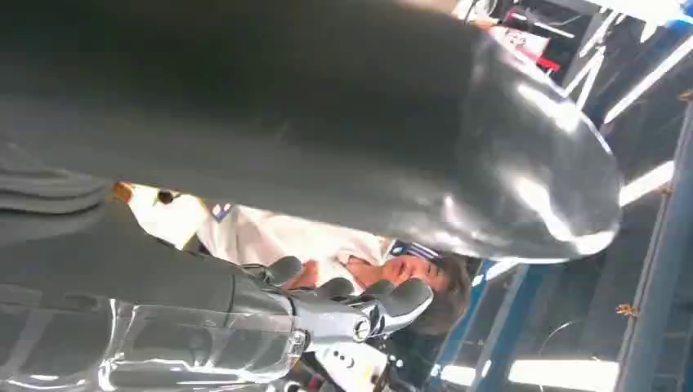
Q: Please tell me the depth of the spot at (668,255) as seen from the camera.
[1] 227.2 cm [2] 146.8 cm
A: 1
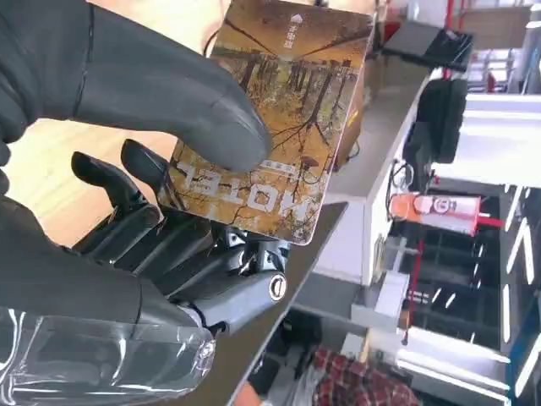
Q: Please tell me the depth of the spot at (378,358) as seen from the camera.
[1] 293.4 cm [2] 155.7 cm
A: 1
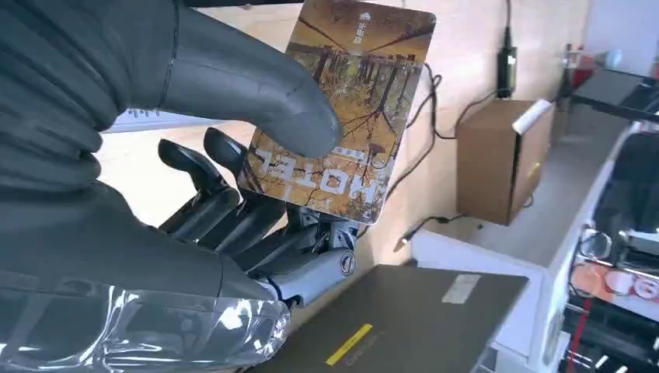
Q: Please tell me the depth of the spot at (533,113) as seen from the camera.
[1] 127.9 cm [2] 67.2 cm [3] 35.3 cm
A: 2
